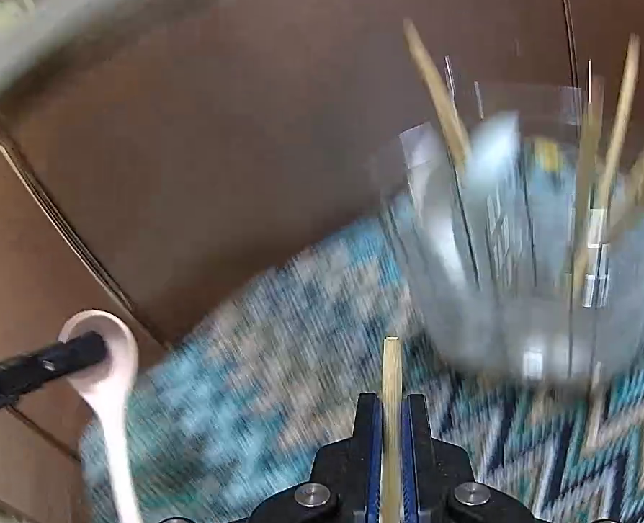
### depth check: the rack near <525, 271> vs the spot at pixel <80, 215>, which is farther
The spot at pixel <80, 215>

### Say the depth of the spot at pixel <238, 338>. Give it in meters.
0.383 m

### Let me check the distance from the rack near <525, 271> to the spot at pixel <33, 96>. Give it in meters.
0.396 m

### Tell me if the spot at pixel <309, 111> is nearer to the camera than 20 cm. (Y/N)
N

